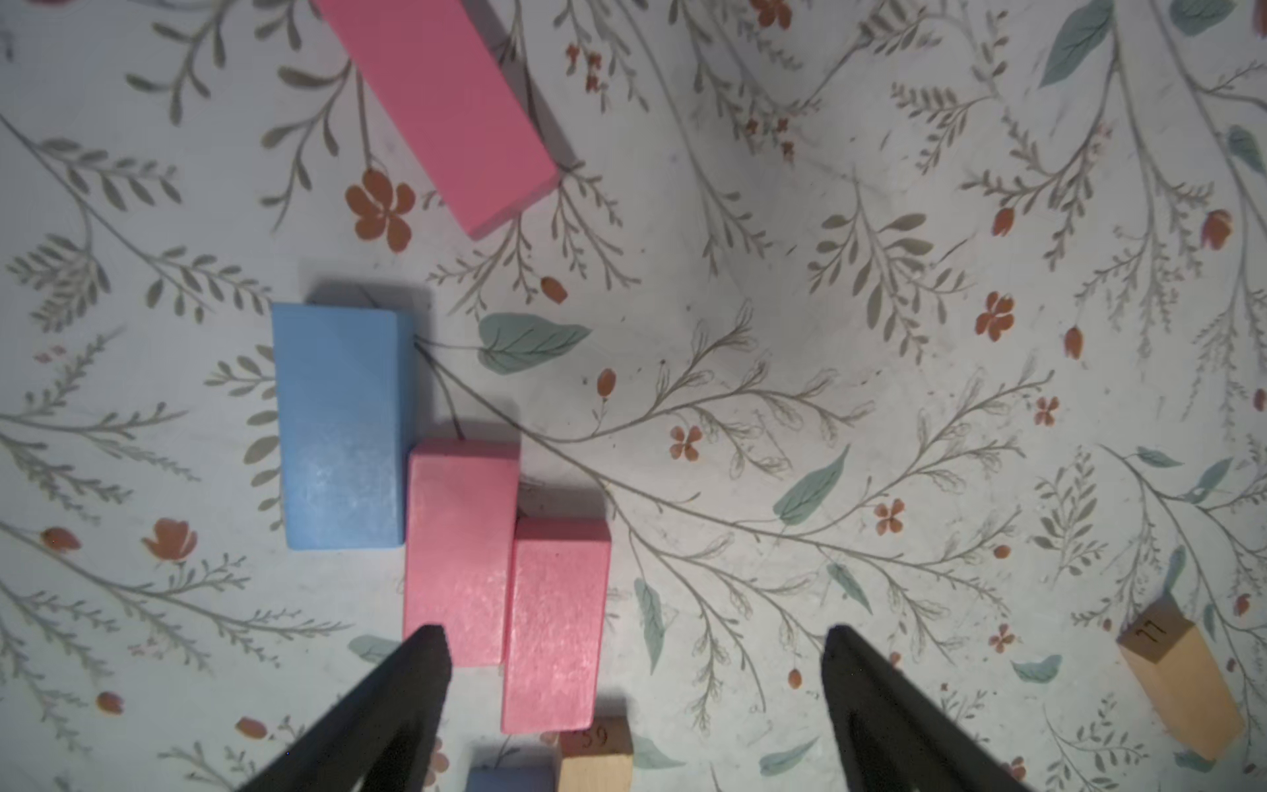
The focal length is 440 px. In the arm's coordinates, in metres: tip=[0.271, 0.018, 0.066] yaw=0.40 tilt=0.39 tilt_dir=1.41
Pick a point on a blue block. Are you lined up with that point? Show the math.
Blue block: at (338, 424)
Where the gripper would land: (605, 554)
Gap right in the image ≈ -0.068 m
Gap up in the image ≈ 0.041 m
Image right, in the arm's axes = (cos(yaw), sin(yaw)) = (cos(0.40), sin(0.40)) = (0.921, 0.389)
Image up, in the arm's axes = (-sin(yaw), cos(yaw)) = (-0.389, 0.921)
Move = gap right × image right + gap up × image up = -0.068 × (0.921, 0.389) + 0.041 × (-0.389, 0.921) = (-0.079, 0.011) m
New position = tip + move = (0.271, 0.018) + (-0.079, 0.011) = (0.192, 0.029) m
Distance to move = √((-0.079)² + 0.011²) = 0.080 m
Lined up (within 0.02 m)? 0.080 ≥ 0.02, so no
